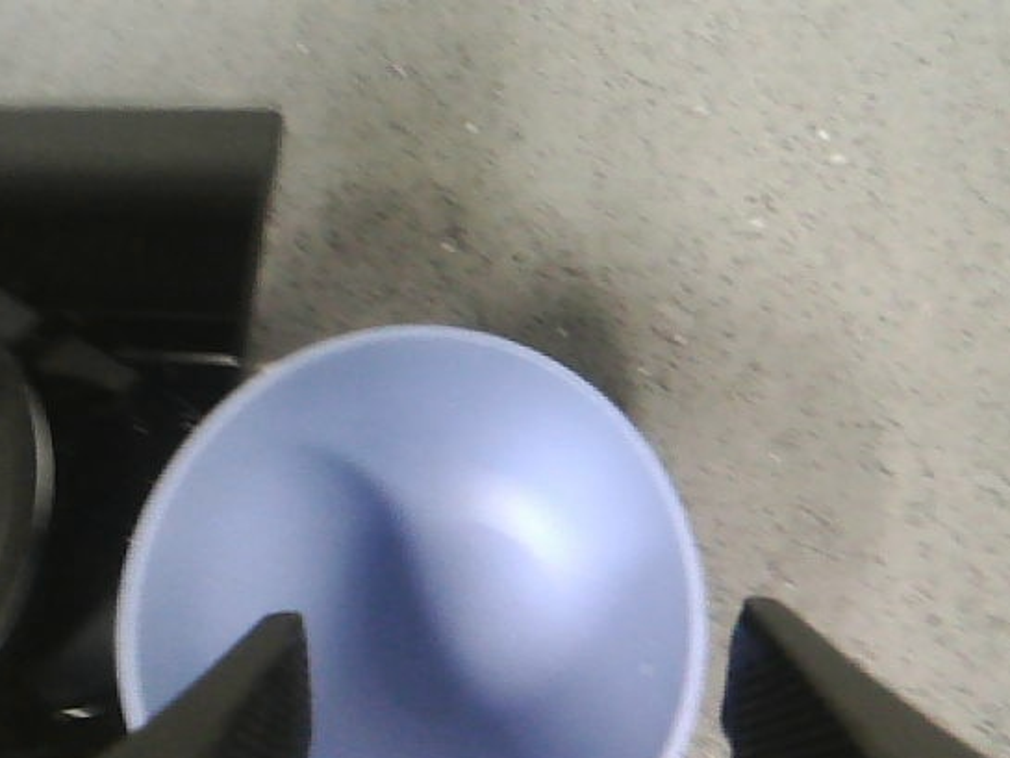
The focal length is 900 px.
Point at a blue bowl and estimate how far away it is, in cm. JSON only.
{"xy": [467, 523], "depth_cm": 29.1}
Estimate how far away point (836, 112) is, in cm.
32.9
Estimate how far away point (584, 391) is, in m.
0.24
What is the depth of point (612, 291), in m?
0.32
